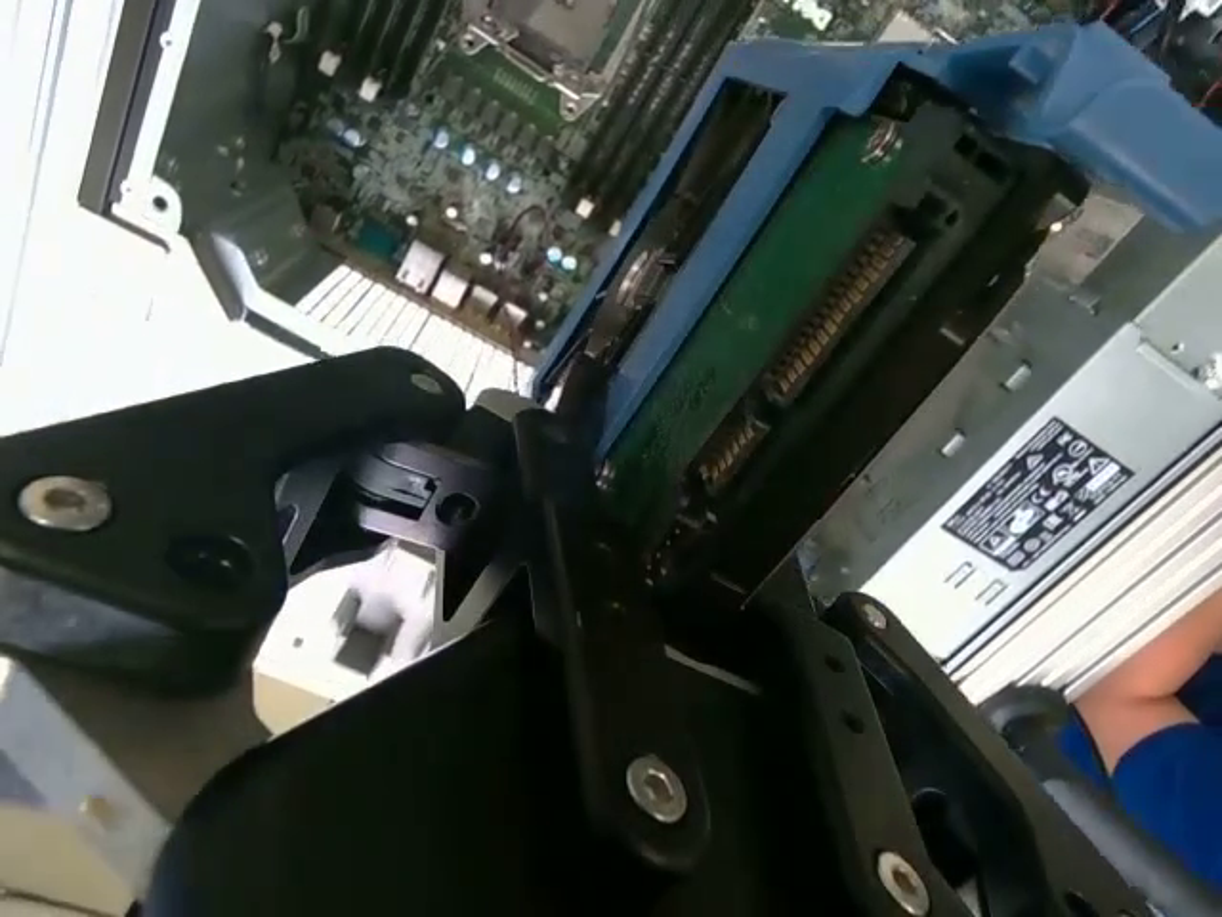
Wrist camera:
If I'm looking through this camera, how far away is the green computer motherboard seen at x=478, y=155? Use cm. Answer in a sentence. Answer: Its depth is about 39.0cm.
